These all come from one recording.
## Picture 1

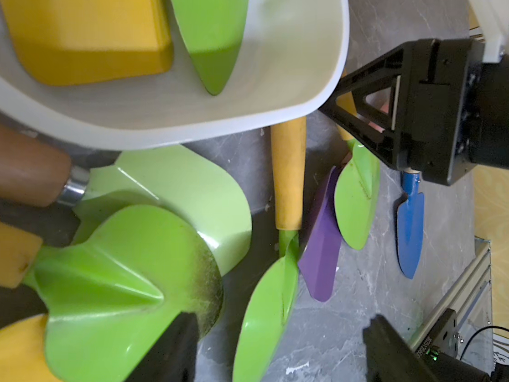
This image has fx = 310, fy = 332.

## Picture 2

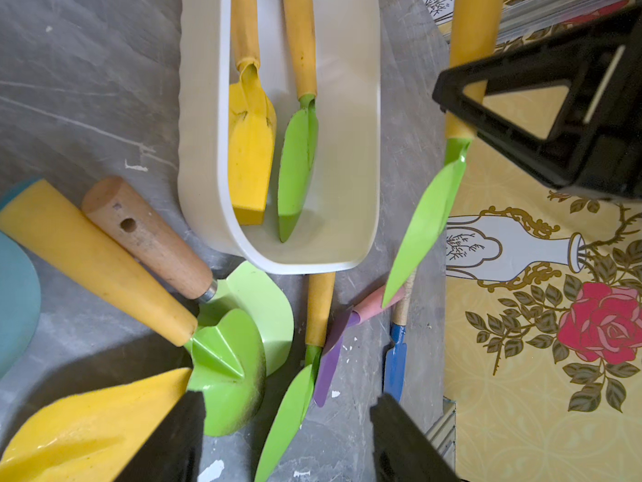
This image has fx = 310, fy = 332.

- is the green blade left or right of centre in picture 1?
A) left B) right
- A)
